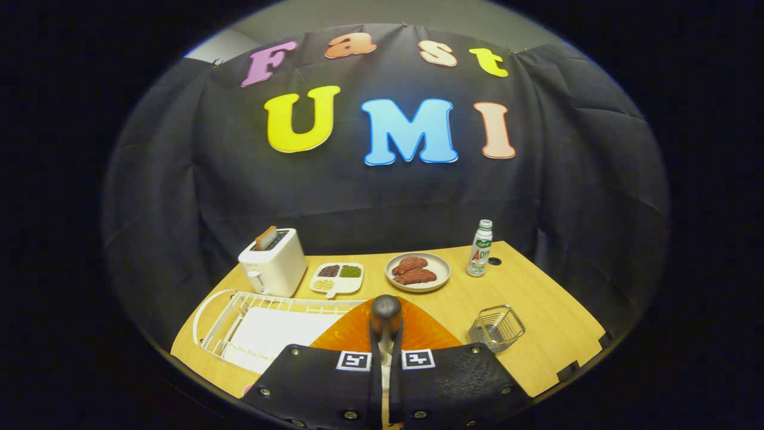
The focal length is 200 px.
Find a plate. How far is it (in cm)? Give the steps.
Position in the image: (436, 266)
Endpoints: (385, 272), (450, 272)
Apparent size = 450 - 385 = 65 px
Actual size ≈ 19.9 cm
Distance = focal length * actual size / apparent size = 200 * 19.9 / 65 = 61.2 cm
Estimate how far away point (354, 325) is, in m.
0.100
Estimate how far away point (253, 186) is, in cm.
63.8
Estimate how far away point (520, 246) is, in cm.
86.3
